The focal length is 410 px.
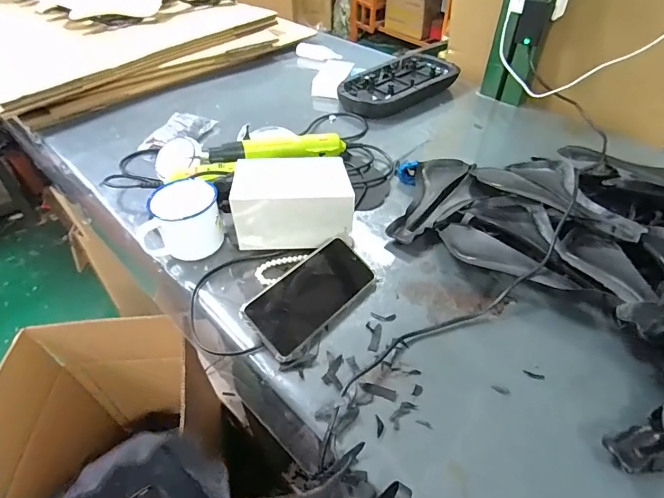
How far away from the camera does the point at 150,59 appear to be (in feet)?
3.06

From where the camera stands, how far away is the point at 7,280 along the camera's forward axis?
5.500 feet

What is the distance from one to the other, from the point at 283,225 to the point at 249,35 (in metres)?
0.75

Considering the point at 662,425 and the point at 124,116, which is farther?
the point at 124,116

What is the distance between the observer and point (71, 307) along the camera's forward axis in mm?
1622

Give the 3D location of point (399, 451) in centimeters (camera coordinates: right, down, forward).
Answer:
(6.4, 19.2, 39.1)

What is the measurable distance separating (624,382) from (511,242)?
215 mm

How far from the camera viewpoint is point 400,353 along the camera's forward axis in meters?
0.46

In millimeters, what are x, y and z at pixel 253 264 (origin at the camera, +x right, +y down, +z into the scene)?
(-106, 21, 557)

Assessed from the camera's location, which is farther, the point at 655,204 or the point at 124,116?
the point at 124,116

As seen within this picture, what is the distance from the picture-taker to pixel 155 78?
935 millimetres

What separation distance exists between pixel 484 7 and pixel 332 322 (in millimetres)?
815

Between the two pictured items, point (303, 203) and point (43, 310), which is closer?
point (303, 203)

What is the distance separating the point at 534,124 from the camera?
88.5 centimetres

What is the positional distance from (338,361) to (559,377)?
241 millimetres

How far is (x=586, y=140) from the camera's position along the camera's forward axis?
0.81 m

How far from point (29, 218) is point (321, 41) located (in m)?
1.58

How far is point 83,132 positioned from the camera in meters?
0.80

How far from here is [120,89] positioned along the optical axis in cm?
89.9

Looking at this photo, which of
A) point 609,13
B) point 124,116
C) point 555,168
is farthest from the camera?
point 124,116

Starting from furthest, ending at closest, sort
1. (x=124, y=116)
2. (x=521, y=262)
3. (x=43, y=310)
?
(x=43, y=310) → (x=124, y=116) → (x=521, y=262)

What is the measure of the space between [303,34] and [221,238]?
32.28 inches

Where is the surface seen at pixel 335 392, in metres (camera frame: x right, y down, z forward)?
(0.004, 0.150, 0.433)
